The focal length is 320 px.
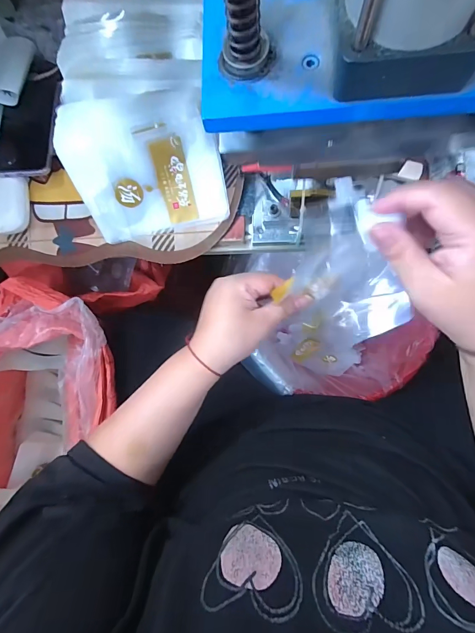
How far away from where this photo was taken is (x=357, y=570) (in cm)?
23.1

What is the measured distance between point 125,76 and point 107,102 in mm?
39

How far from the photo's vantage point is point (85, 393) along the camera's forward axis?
0.48 metres

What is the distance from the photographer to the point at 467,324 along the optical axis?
22.9 centimetres

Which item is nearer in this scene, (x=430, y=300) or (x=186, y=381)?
(x=430, y=300)

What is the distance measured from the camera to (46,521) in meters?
0.28

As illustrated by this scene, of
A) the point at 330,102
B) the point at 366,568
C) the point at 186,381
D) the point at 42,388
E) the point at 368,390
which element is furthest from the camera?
the point at 42,388

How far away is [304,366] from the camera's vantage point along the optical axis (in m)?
0.72

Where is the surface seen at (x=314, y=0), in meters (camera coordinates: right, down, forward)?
(0.049, -0.201, 0.206)

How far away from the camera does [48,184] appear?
0.47 meters

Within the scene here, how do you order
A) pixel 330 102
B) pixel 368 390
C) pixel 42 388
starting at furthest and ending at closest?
pixel 42 388
pixel 368 390
pixel 330 102

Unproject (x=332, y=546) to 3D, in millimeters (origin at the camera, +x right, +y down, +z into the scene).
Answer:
(72, 175, 247)

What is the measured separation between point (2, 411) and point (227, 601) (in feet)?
1.92

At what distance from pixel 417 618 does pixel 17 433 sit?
73.6 centimetres

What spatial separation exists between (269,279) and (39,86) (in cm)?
47.8

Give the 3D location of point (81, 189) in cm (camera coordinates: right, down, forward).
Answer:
(-19.7, -16.1, 40.4)

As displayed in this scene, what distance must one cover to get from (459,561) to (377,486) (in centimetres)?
7.8

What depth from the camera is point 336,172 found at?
34.5cm

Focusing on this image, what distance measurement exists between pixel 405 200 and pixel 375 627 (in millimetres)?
274

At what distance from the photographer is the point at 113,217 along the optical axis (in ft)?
1.39

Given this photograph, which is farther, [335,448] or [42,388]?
[42,388]

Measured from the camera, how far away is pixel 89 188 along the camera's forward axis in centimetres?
40.3

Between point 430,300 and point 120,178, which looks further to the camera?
point 120,178
